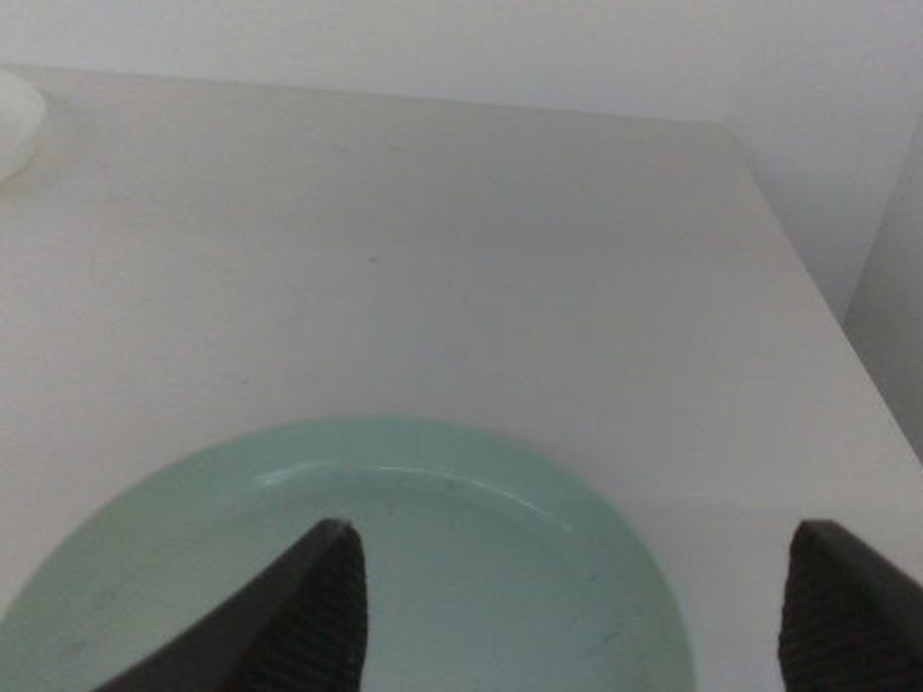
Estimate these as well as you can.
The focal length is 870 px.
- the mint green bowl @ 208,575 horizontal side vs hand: left
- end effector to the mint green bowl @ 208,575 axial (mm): 121
